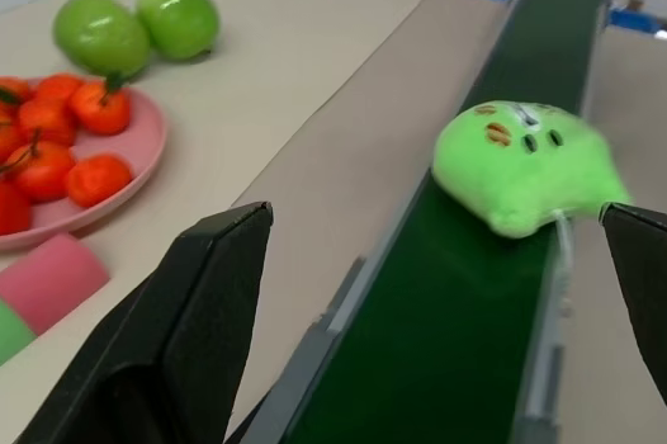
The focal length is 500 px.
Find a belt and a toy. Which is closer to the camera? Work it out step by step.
Belt: at (458, 350), depth ≈ 22.1 cm
Toy: at (525, 169), depth ≈ 25.2 cm
Compare the depths: 22.1 < 25.2
Closer to the camera: belt
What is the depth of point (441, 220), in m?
0.280
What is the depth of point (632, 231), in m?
0.094
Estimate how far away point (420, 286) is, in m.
0.246
